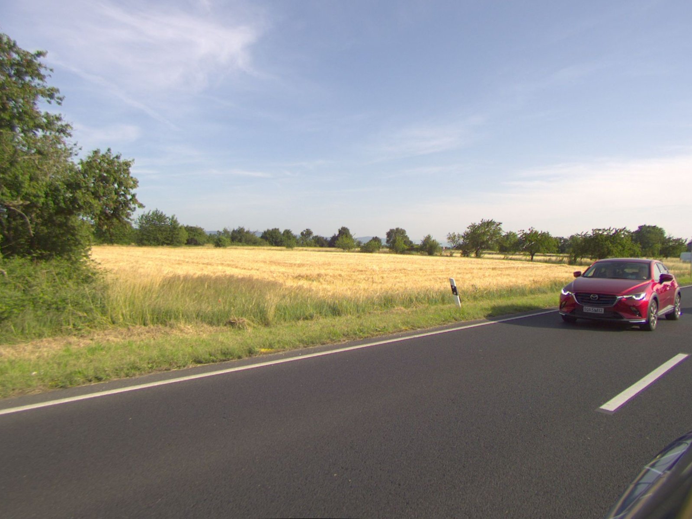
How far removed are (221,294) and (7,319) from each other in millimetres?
5586

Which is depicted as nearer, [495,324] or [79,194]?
[495,324]

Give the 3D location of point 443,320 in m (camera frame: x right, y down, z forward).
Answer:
(2.22, 1.33, 10.02)

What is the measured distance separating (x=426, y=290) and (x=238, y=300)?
7.30m

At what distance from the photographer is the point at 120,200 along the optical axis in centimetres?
1661

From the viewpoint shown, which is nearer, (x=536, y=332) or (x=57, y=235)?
(x=536, y=332)

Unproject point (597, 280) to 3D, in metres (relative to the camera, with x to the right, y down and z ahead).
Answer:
(5.66, 0.45, 10.20)

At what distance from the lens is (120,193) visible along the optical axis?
1686cm

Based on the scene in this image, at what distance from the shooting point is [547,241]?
66692 millimetres

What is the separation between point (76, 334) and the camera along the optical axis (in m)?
8.16

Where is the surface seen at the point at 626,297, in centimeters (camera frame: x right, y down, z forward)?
(583, 77, 947)

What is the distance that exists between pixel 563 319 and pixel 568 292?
888 millimetres

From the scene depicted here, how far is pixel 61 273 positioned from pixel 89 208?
157 inches

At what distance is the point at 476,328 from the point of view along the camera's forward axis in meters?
9.15

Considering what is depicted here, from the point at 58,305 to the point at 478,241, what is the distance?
74.6 m

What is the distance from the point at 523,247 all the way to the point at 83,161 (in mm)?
64006

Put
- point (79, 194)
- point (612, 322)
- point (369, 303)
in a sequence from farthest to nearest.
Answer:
point (79, 194)
point (369, 303)
point (612, 322)

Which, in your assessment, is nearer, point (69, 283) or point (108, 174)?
point (69, 283)

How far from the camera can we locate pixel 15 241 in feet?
61.1

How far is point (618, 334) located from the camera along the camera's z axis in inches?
345

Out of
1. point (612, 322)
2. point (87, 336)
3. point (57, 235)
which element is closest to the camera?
point (87, 336)

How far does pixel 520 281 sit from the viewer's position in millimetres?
21150

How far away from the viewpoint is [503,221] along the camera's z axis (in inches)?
2995
